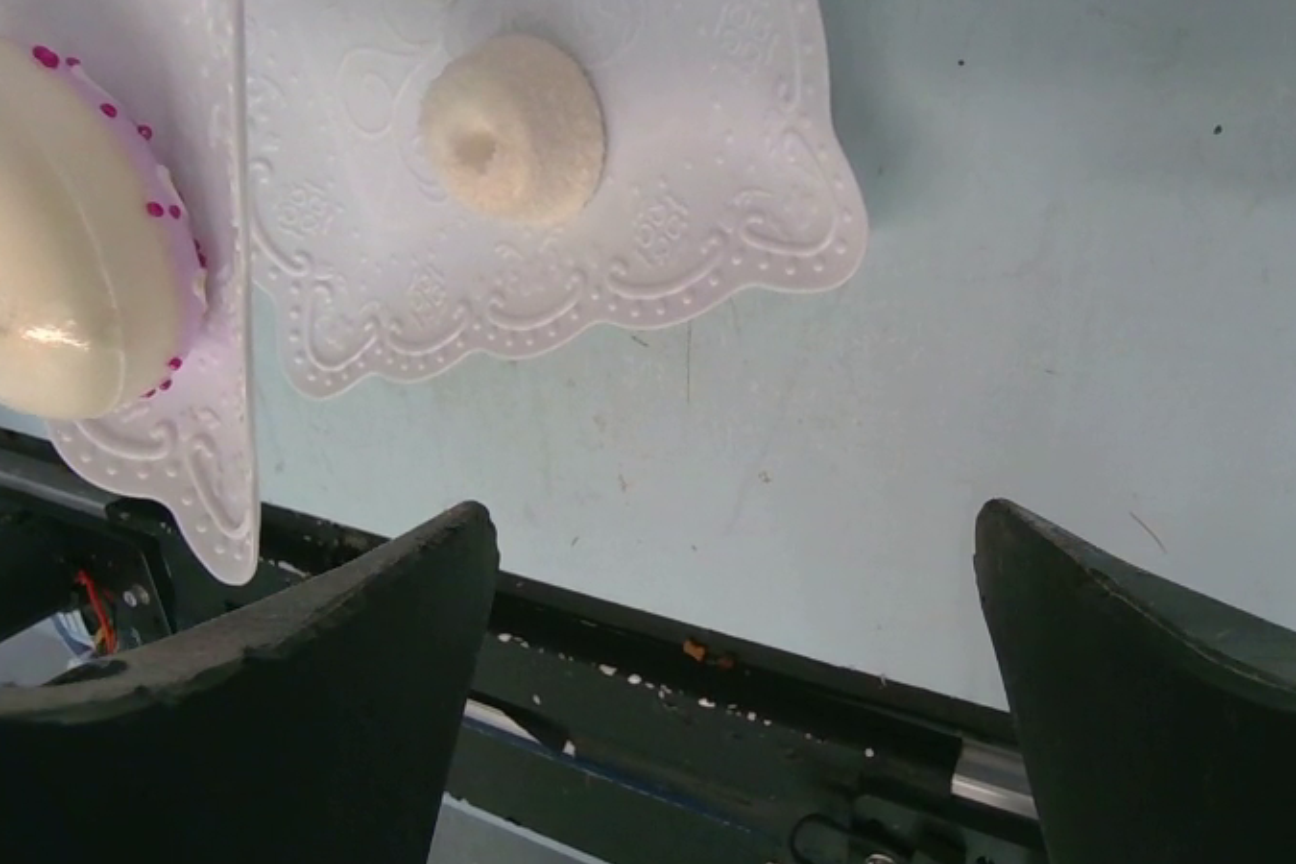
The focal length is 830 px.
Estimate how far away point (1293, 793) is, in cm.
6.4
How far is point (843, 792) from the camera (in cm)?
32.1
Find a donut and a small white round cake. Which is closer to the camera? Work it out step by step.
Donut: pixel (58, 256), depth ≈ 13.0 cm
Small white round cake: pixel (509, 102), depth ≈ 23.6 cm
Compare the depths: 13.0 < 23.6
Closer to the camera: donut
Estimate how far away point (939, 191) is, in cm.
22.8
